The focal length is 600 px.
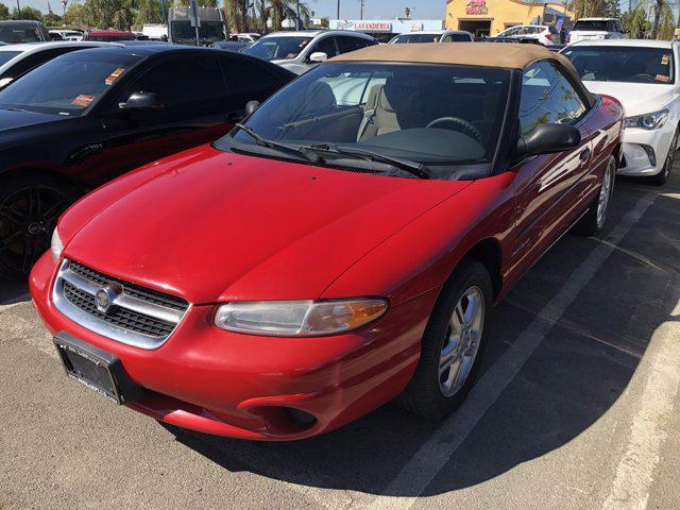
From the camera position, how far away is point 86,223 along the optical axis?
103 inches

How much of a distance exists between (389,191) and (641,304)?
2261 mm

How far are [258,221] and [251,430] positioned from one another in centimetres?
82

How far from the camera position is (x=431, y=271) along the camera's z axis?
2.27 m

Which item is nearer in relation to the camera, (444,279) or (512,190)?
(444,279)

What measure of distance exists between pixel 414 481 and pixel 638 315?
2.18 meters

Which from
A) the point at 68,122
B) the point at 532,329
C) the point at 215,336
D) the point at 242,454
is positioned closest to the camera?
the point at 215,336

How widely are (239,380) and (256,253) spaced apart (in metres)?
0.49

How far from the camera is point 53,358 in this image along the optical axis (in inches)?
127

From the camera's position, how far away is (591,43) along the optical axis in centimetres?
786

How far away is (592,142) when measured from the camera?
414cm

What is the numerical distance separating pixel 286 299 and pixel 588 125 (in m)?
3.03

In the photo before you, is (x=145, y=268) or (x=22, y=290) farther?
(x=22, y=290)

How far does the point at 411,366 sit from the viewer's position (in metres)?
2.29

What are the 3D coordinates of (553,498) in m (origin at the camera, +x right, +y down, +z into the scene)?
(0.81, 0.93, 2.28)

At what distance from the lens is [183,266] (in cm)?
218

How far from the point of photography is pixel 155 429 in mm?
2652

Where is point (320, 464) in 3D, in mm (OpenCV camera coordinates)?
(-81, 868, 2467)

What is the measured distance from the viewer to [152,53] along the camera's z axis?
496cm

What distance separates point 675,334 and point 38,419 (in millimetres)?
3468

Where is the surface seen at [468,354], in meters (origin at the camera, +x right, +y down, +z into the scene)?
(0.60, 0.47, 2.81)

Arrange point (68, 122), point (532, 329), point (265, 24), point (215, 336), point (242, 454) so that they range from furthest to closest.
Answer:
point (265, 24) > point (68, 122) > point (532, 329) > point (242, 454) > point (215, 336)
